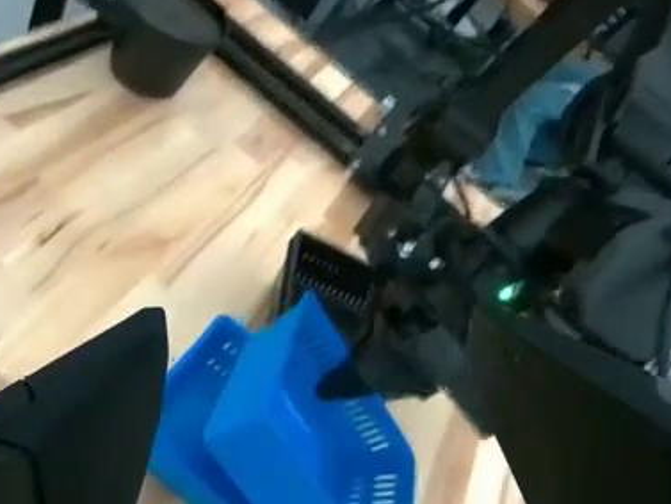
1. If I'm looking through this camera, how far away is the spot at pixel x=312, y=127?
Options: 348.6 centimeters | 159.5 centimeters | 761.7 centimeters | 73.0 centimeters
73.0 centimeters
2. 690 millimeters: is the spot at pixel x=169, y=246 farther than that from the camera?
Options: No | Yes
No
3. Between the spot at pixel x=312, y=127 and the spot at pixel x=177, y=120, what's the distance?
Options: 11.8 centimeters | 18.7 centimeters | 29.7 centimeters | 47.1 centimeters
18.7 centimeters
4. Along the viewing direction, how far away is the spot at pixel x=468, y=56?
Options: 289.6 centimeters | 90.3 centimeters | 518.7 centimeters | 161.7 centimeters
289.6 centimeters
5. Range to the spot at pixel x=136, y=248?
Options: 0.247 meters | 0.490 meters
0.490 meters
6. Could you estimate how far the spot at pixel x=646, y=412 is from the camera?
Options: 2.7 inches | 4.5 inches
2.7 inches
